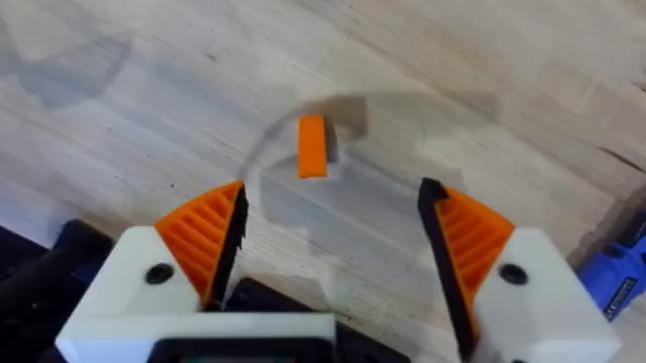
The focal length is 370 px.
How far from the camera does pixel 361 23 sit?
317 millimetres

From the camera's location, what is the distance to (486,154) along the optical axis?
0.341m

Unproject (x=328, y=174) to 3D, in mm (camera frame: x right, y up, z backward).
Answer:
(1, 1, -343)

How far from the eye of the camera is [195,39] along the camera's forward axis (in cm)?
31.8

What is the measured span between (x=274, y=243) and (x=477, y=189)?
0.200m

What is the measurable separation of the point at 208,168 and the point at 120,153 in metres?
0.080

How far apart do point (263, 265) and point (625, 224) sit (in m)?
0.352

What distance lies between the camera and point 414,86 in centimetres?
32.7

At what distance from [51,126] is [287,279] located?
25.7cm

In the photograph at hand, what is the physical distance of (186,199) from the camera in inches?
13.61

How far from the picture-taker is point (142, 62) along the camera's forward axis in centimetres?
32.1

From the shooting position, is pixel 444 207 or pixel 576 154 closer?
pixel 444 207

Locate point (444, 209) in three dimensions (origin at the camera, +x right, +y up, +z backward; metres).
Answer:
(0.060, -0.017, -0.188)

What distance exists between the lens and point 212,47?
319 mm

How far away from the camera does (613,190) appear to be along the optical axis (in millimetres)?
349

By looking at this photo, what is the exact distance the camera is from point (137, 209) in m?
0.347

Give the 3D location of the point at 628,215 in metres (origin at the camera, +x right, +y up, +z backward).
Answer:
(0.289, -0.038, -0.354)

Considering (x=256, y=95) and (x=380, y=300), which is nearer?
(x=256, y=95)

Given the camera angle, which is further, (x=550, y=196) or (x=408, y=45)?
(x=550, y=196)

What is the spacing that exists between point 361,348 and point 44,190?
1.109ft

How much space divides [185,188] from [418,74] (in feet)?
0.775
